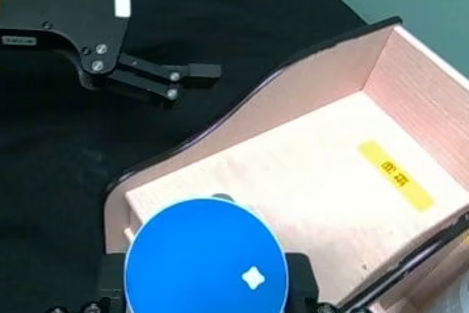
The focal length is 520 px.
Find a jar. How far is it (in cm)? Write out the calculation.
Position in the image: (208, 278)
Endpoints: (125, 293), (288, 284)
Span in the image = √((288 − 125)² + (293 − 284)²) = 163 px
True span ≈ 4.6 cm
Depth = focal length × true span / span in the image = 520 × 4.6 / 163 = 14.7 cm
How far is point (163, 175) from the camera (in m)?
0.278
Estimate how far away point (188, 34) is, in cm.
49.3
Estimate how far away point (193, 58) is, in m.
0.471
